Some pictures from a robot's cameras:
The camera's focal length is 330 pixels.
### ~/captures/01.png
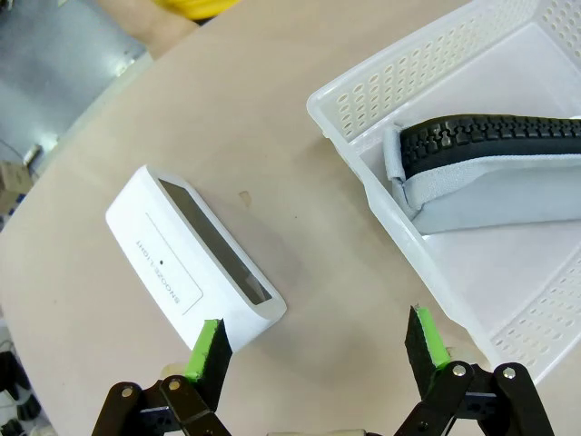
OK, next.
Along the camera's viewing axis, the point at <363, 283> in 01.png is 24 centimeters out.
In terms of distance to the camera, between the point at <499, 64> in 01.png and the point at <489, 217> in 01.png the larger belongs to the point at <499, 64> in 01.png.
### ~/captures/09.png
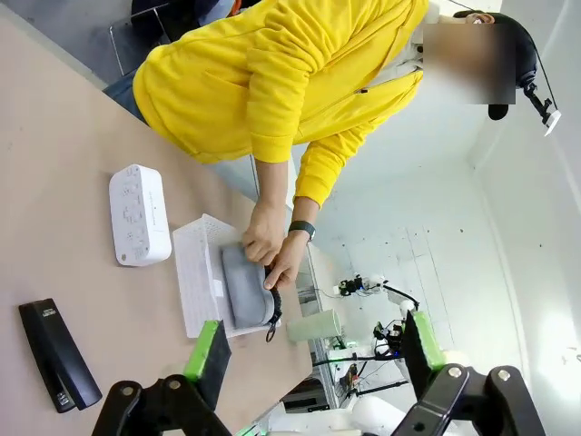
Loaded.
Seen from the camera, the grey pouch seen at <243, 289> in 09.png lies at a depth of 69 centimeters.
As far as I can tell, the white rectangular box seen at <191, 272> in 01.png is 19 centimeters from the camera.
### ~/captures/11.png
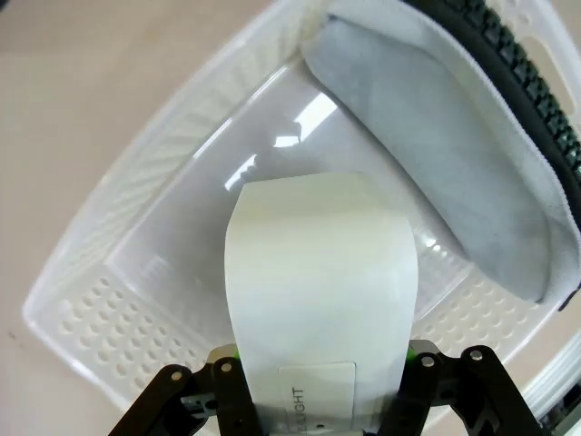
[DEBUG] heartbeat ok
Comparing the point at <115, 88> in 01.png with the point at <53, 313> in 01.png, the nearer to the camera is the point at <53, 313> in 01.png.
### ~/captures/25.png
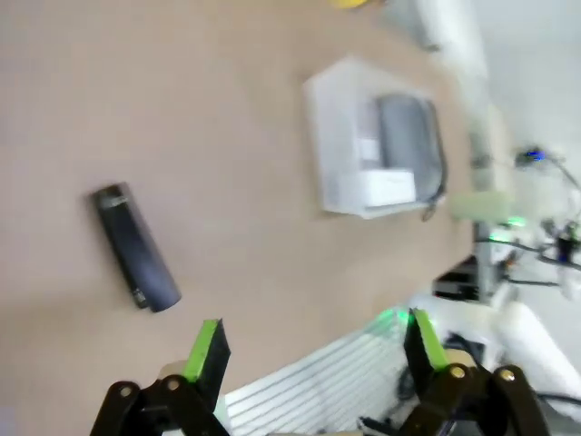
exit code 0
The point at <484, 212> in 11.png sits 15 centimeters from the camera.
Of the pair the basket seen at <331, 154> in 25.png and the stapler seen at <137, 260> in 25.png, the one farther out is the basket.
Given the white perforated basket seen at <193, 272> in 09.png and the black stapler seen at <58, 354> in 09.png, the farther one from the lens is the white perforated basket.
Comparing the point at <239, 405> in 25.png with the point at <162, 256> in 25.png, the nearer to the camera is the point at <162, 256> in 25.png.
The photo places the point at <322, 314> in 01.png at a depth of 24 centimeters.
